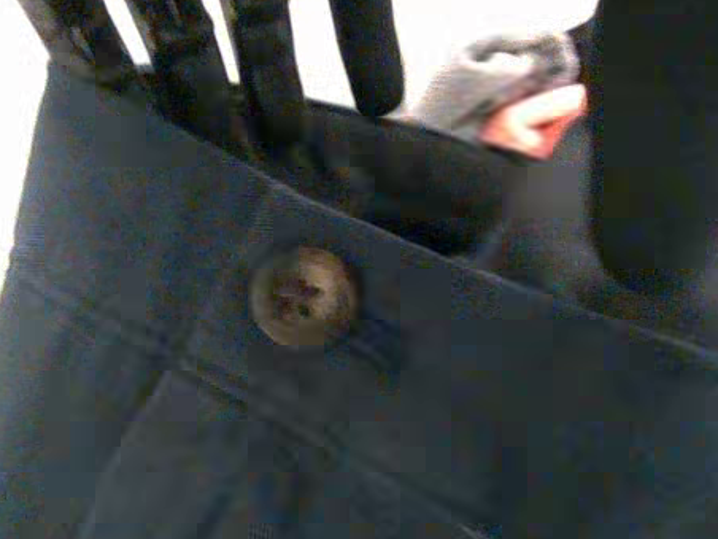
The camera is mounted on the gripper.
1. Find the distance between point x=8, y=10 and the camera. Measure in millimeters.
About 650 mm.
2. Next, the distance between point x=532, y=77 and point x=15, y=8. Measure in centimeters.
Looks like 55.7 cm.
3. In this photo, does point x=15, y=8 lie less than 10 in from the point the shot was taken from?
no
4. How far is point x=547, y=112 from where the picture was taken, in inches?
Close to 18.5 in.
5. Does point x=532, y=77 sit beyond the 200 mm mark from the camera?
yes
